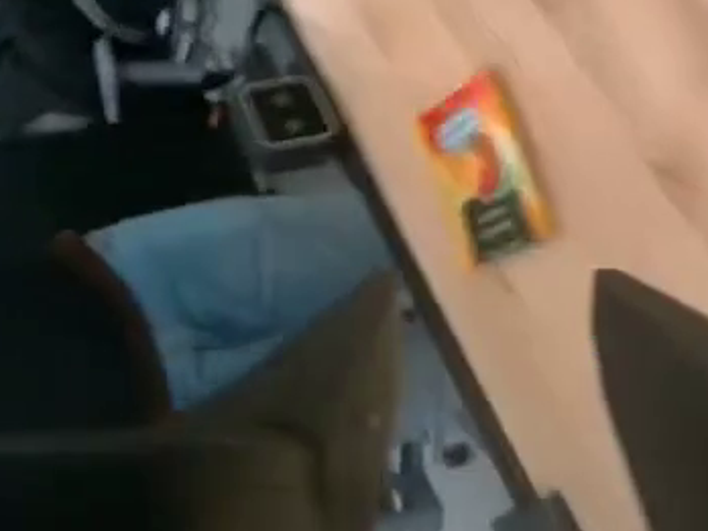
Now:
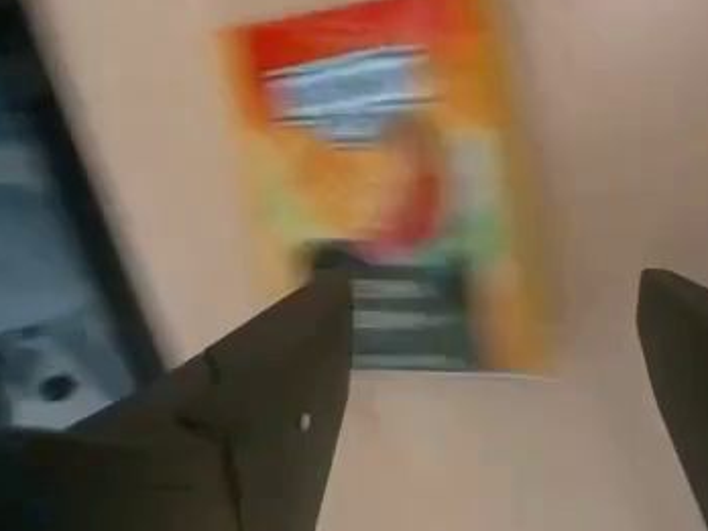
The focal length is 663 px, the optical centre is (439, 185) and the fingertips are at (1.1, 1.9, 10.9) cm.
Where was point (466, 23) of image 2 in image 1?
[491, 90]
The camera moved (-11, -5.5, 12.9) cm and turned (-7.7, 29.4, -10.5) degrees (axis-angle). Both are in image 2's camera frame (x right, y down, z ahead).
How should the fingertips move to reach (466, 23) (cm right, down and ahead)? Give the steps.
In image 1: (491, 90)
Lens distortion: small
Without the rotation = (491, 90) rotated by (7.7, -29.4, 10.5) degrees = (158, -40)
Shift in x = 158 − 466 = -308 px
Pixels from centre = 158 − 439 = -281 px
Depth = (focal length × move right − pixels from centre × move ahead) ÷ shift = (663 × (-11) − (-281) × 12.9) ÷ (-308) = (-7293 − (-3624.9)) ÷ (-308) = -3668.1 ÷ (-308) = 11.9 cm
Right of the camera = (x − centre x) × depth ÷ focal length = (466 − 439) × 11.9 ÷ 663 = 0.5 cm
Down from the camera = (y − centre y) × depth ÷ focal length = (23 − 185) × 11.9 ÷ 663 = -2.9 cm
From the fingertips = (right, down, depth) − fingertips = (0.5, -2.9, 11.9) − (1.1, 1.9, 10.9) = (-0.6, -4.8, 1.0) cm
Between the fingers? no
